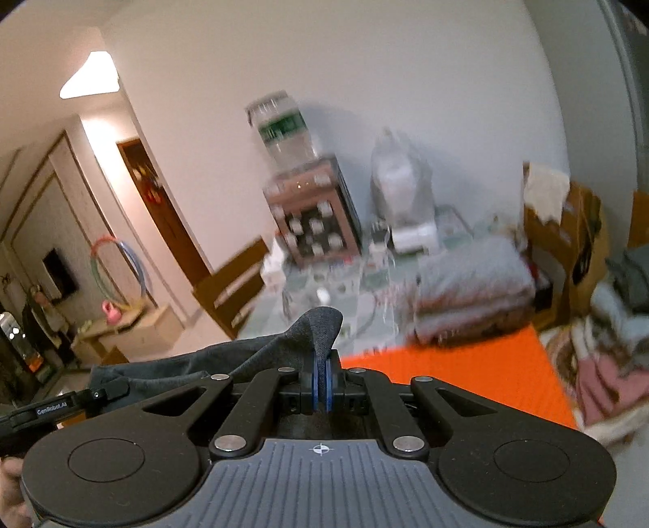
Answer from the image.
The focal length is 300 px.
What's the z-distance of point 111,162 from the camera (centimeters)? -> It's about 228.1 cm away.
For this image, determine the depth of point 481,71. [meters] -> It's roughly 0.868 m from the lens.
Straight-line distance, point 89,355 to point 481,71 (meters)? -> ~4.821 m
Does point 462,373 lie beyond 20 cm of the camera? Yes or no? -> yes
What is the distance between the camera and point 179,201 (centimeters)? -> I'd estimate 137.4 cm.
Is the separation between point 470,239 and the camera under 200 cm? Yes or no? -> yes
